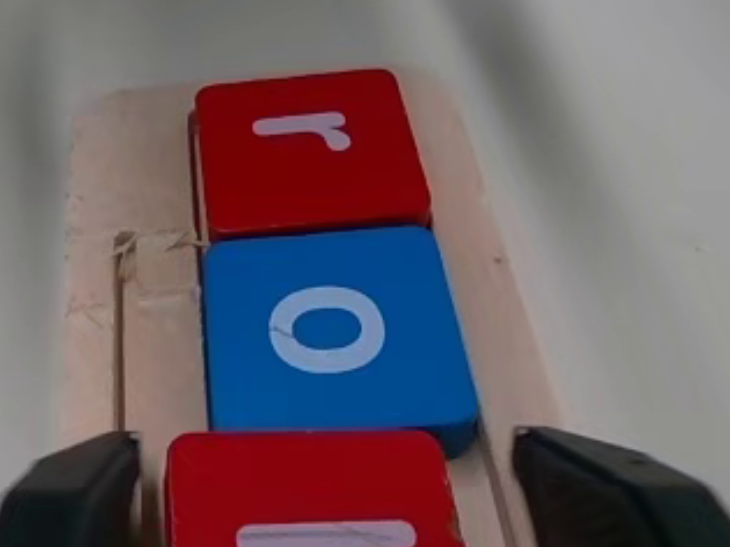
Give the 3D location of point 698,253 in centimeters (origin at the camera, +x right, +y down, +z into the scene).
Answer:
(4.5, -0.2, 13.4)

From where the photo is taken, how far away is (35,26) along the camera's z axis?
0.16 metres

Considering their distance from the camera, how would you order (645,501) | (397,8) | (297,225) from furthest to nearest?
(397,8), (297,225), (645,501)

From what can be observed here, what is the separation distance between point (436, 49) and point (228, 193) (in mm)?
61

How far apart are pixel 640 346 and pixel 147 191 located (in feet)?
0.22

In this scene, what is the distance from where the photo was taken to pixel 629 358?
0.12 meters

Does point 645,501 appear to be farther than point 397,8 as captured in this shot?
No

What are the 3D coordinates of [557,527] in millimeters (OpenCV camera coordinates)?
(20, 27, 97)

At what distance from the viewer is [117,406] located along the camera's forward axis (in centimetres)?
9.9

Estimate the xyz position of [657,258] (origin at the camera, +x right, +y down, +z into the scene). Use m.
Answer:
(0.040, -0.002, 0.133)

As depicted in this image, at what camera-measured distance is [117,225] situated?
0.12 m

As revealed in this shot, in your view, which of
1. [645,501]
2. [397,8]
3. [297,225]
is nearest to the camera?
[645,501]

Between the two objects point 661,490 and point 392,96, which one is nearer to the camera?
point 661,490

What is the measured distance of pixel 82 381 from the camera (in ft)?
0.33

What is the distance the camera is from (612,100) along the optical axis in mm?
155

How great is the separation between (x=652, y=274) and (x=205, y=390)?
6.6 cm

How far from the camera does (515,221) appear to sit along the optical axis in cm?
13.7

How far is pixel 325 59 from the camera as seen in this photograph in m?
0.16

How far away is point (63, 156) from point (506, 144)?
2.70 inches

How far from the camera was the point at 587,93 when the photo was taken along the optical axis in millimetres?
155

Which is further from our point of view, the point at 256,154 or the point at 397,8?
the point at 397,8

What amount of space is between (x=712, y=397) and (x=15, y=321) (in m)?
0.09

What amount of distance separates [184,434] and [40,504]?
0.060 ft
